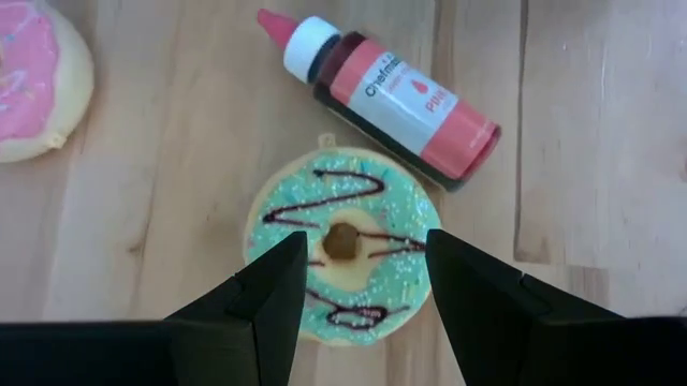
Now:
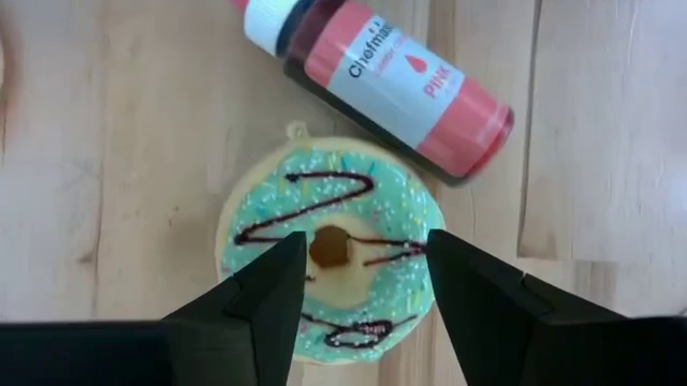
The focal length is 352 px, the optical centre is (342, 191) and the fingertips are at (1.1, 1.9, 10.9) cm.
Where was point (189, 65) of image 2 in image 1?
[236, 90]
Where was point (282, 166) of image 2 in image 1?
[312, 163]
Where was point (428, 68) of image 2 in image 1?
[429, 90]
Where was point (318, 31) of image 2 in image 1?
[341, 62]
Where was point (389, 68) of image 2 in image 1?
[397, 89]
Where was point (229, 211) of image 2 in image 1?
[261, 200]
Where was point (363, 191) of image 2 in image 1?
[375, 191]
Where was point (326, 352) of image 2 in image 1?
[327, 328]
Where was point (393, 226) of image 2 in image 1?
[397, 223]
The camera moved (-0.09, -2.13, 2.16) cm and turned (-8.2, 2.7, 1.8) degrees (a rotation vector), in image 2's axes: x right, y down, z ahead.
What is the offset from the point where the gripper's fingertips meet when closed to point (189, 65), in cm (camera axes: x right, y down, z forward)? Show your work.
In image 1: (236, 90)
Lens distortion: small
Corrected for the turn = (236, 90) rotated by (8.2, -2.7, -1.8) degrees = (207, 35)
Shift in y = 35 - 65 = -30 px
Pixels from centre = 35 - 191 = -156 px
Depth = (focal length × move down - pixels from centre × move ahead) / shift = (352 × (-2.13) - (-156) × 2.16) / (-30) = (-749.76 - (-336.96)) / (-30) = -412.8 / (-30) = 13.8 cm
Right of the camera = (x - centre x) × depth / focal length = (189 - 342) × 13.8 / 352 = -6.0 cm
Down from the camera = (y - centre y) × depth / focal length = (65 - 191) × 13.8 / 352 = -4.9 cm
From the fingertips = (right, down, depth) - fingertips = (-6.0, -4.9, 13.8) - (1.1, 1.9, 10.9) = (-7.1, -6.8, 2.9) cm
Would closing now pinch that exact spot? no
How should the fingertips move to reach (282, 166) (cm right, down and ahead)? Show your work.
In image 1: (312, 163)
Lens distortion: small
Corrected for the turn = (312, 163) rotated by (8.2, -2.7, -1.8) degrees = (293, 112)
Shift in y = 112 - 166 = -54 px
Pixels from centre = 112 - 191 = -79 px
Depth = (focal length × move down - pixels from centre × move ahead) / shift = (352 × (-2.13) - (-79) × 2.16) / (-54) = (-749.76 - (-170.64)) / (-54) = -579.12 / (-54) = 10.7 cm
Right of the camera = (x - centre x) × depth / focal length = (282 - 342) × 10.7 / 352 = -1.8 cm
Down from the camera = (y - centre y) × depth / focal length = (166 - 191) × 10.7 / 352 = -0.8 cm
From the fingertips = (right, down, depth) - fingertips = (-1.8, -0.8, 10.7) - (1.1, 1.9, 10.9) = (-2.9, -2.7, -0.2) cm
Would closing now pinch that exact spot? no
